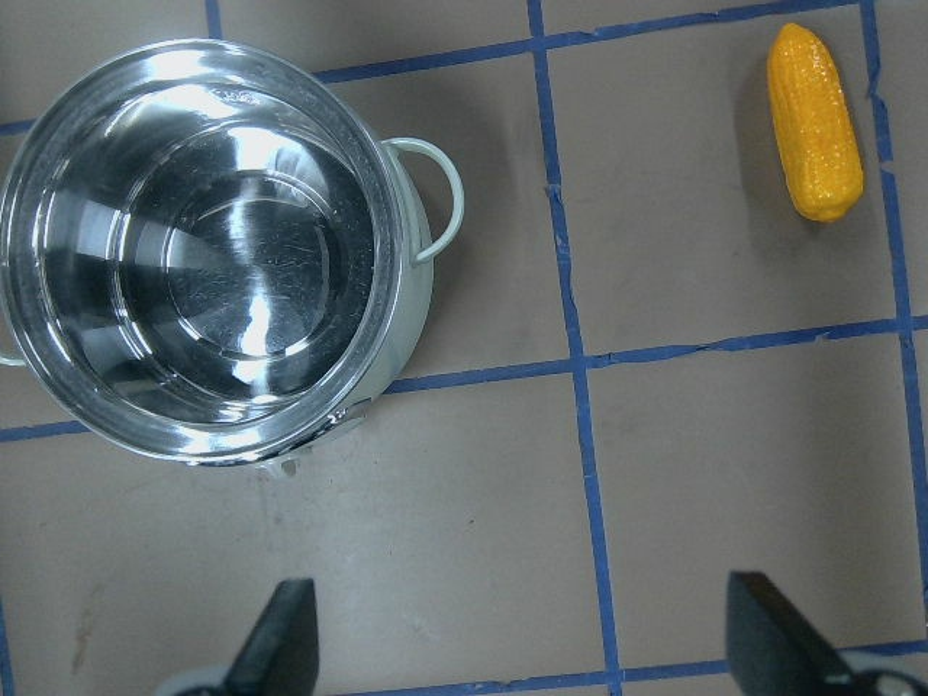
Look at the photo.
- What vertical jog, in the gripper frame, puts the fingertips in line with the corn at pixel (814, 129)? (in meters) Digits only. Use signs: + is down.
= -0.177
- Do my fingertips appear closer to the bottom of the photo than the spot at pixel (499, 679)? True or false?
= false
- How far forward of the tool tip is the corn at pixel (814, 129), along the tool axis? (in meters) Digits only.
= 0.302
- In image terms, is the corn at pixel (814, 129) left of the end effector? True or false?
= false
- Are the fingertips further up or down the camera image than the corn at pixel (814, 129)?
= down
